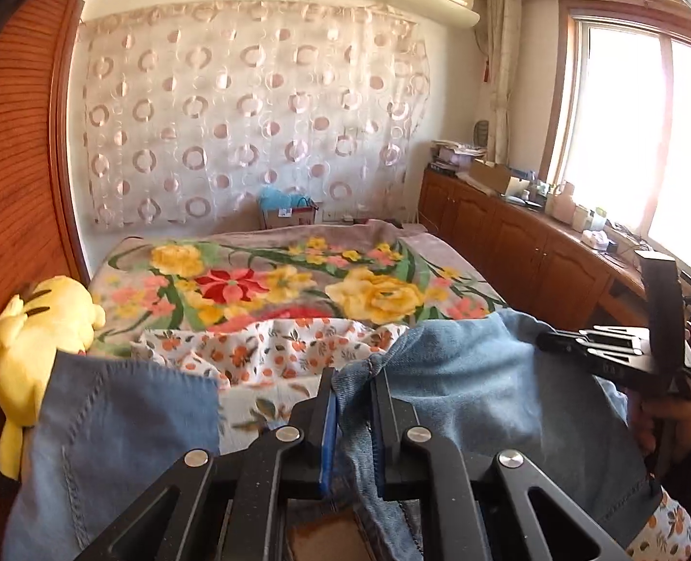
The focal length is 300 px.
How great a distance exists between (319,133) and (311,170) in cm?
24.0

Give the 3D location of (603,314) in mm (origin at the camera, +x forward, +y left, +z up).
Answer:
(966, -1161, -124)

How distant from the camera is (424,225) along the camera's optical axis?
2127mm

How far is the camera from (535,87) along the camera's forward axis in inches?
52.75

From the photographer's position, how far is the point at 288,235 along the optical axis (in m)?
1.173

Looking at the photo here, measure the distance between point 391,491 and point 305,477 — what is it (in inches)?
0.86

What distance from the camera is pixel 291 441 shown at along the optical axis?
70 mm

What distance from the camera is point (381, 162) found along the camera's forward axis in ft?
6.128

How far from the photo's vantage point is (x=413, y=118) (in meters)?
1.763

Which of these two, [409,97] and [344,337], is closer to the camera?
[344,337]

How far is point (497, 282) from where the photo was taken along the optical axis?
152.5 cm

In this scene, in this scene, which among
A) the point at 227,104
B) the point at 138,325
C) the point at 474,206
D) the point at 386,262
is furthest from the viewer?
the point at 474,206

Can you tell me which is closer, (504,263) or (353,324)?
(353,324)

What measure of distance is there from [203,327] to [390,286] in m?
0.570

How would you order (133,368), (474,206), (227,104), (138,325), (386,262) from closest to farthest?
(133,368) → (138,325) → (386,262) → (227,104) → (474,206)

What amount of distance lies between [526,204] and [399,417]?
5.696 ft

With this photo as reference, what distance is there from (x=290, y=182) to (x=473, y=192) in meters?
1.120

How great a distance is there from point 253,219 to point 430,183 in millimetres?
1237

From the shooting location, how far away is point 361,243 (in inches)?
46.91

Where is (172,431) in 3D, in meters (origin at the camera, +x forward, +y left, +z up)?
(0.142, 0.107, -0.089)

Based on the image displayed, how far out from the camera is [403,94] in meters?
1.658

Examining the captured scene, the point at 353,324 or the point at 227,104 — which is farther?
the point at 227,104

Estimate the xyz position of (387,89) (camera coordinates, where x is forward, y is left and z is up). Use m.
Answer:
(1.613, -0.255, 1.232)
